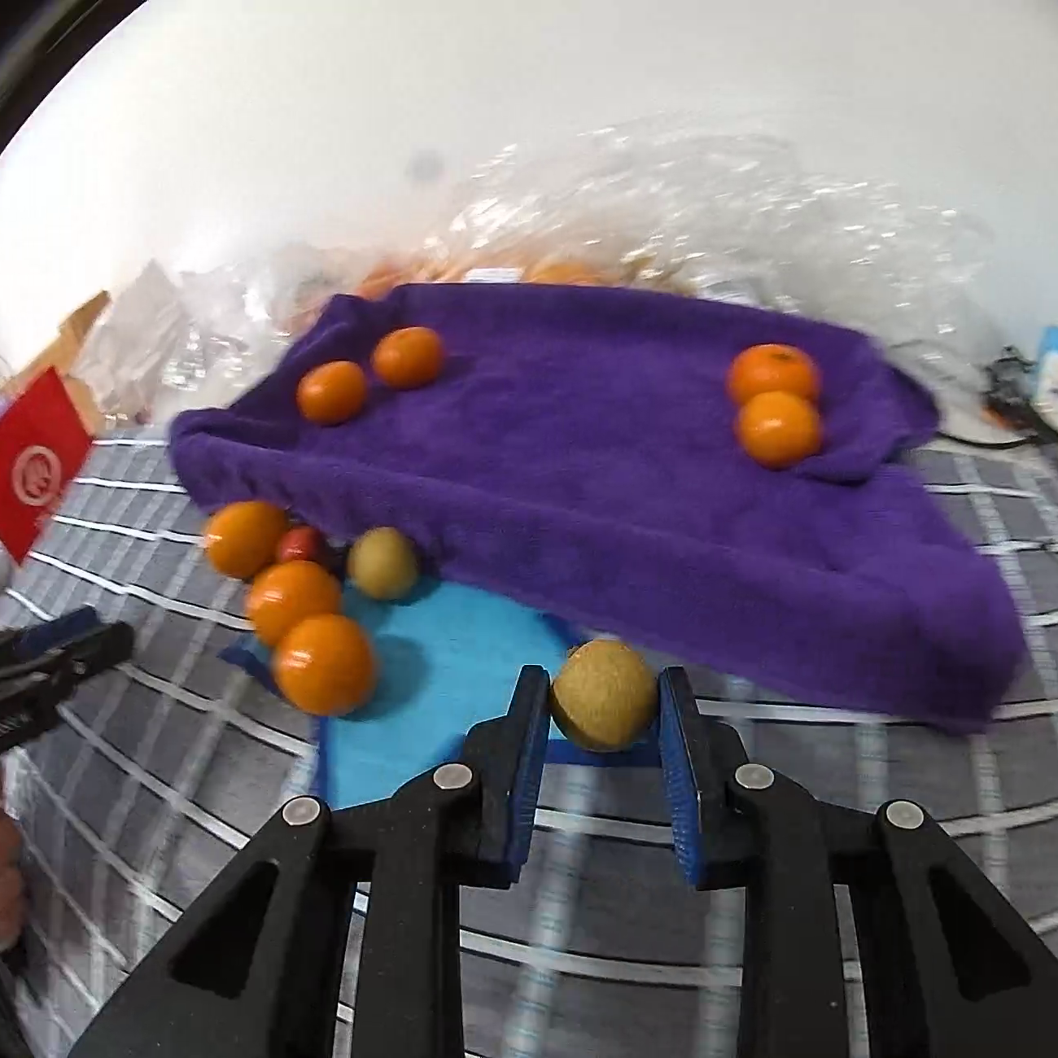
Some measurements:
Q: Which has fewer pixel columns between it and the image's right edge: the yellow-green fruit at (604, 688) or the orange at (324, 662)?
A: the yellow-green fruit
Q: Which of the image's two halves, right or left, should you print if you want the orange at (324, 662) in the print?
A: left
